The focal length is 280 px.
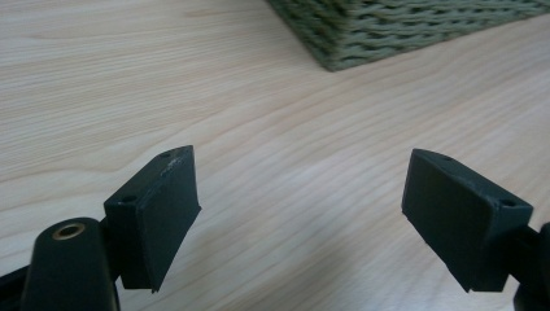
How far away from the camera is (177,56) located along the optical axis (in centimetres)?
17.3

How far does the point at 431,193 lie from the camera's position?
0.084 metres

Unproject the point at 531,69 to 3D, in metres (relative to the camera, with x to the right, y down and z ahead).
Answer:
(0.202, -0.068, 0.221)

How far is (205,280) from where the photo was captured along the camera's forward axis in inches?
4.22

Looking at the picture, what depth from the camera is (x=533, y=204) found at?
0.147m

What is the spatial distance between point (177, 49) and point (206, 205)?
107mm

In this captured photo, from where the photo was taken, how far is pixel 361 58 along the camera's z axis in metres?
0.185

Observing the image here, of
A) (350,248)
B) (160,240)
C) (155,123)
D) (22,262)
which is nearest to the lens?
(160,240)

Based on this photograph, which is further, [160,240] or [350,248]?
[350,248]

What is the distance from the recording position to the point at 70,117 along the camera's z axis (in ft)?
0.456

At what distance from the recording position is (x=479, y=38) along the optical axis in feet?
0.776

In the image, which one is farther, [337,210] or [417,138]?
[417,138]

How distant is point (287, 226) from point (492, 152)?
0.134m

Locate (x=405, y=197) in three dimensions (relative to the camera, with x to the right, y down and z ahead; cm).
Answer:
(4.5, 1.5, 9.8)

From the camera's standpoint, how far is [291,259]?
0.116 meters

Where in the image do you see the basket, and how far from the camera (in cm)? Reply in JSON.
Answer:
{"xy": [389, 33], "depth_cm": 17.8}

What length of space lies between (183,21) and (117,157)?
4.45 inches

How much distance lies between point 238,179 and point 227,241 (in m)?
0.030
